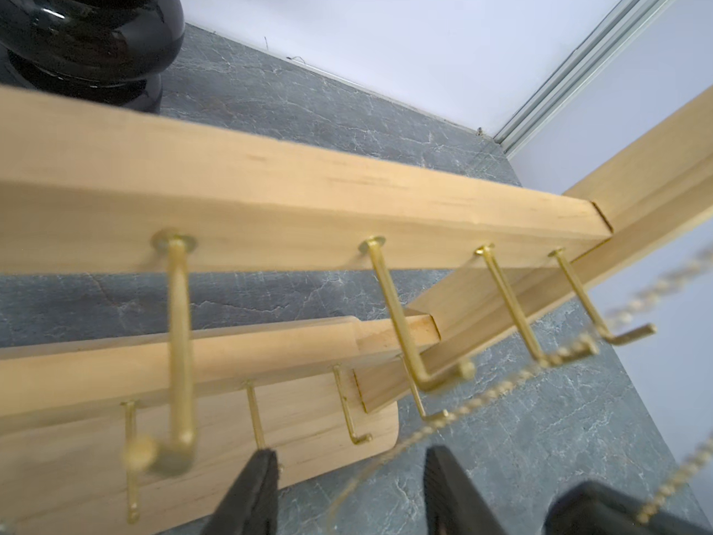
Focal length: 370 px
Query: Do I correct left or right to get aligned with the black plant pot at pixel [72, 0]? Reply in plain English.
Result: With respect to the fingers, the black plant pot at pixel [72, 0] is located on the left.
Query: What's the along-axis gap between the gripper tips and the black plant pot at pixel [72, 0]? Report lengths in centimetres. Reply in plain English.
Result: The remaining forward travel before the fingers are even with the black plant pot at pixel [72, 0] is 14.7 cm.
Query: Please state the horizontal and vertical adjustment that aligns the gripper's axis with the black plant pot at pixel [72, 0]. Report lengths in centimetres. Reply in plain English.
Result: To line the gripper up with the black plant pot at pixel [72, 0] in its own frame, it should move 12.9 cm to the left and 11.0 cm up.
